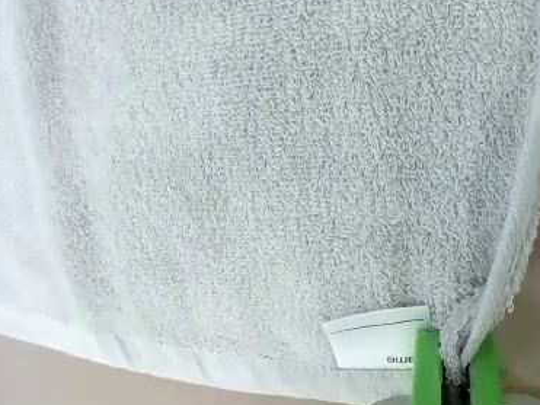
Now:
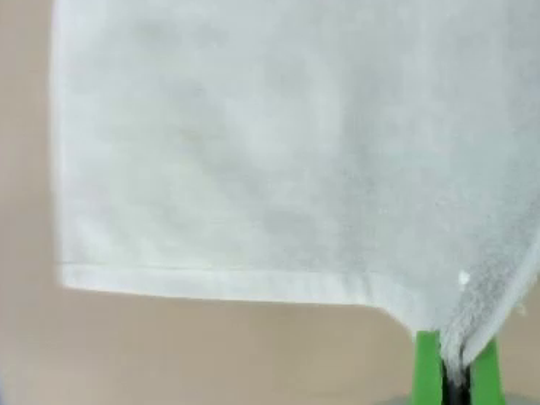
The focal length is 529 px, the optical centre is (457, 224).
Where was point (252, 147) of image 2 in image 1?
[3, 169]
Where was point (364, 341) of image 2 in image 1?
[161, 403]
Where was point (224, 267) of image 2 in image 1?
[22, 303]
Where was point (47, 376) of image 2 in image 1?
out of view
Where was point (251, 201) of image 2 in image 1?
[17, 232]
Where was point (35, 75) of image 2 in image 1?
out of view
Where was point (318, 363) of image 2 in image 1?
out of view
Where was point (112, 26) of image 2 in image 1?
out of view
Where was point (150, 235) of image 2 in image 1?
out of view
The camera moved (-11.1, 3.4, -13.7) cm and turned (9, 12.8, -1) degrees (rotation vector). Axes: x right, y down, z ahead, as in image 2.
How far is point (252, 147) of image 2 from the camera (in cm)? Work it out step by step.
Match in image 1: (3, 169)
Lens distortion: too large to triangulate
Depth ≈ 25.0 cm
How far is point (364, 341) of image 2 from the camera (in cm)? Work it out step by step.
Match in image 1: (161, 403)
Lens distortion: too large to triangulate
Depth ≈ 27.8 cm
